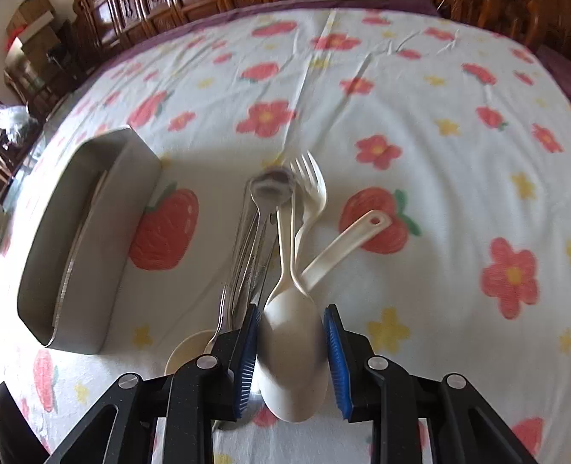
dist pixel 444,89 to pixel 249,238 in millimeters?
A straight line from pixel 444,89 to pixel 249,238 would be 249 mm long.
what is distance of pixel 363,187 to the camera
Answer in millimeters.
The scene depth at pixel 363,187 is 178 mm.
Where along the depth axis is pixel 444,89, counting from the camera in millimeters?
The camera sees pixel 444,89 at a depth of 210 mm.
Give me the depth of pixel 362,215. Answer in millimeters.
The distance between the lens and pixel 362,215 is 170 mm.
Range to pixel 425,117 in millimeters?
From where the picture was taken, pixel 425,117 is about 196 mm away.
